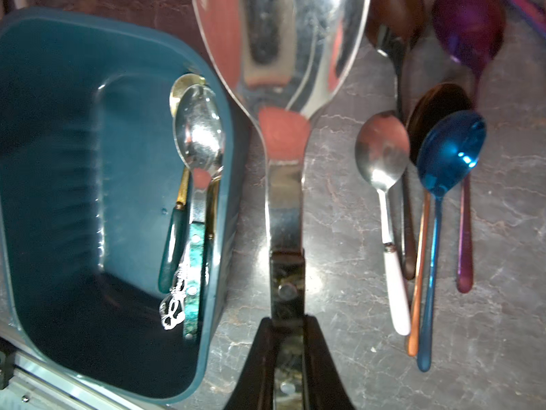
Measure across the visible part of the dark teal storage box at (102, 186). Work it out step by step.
Physical size ≈ 24.5 cm
Opposite edges: (75, 373), (127, 24)
Size in pixels = √((127 - 75)² + (373 - 24)²) = 353 px
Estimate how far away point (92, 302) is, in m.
0.22
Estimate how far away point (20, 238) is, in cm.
16.9
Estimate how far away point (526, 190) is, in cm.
16.8
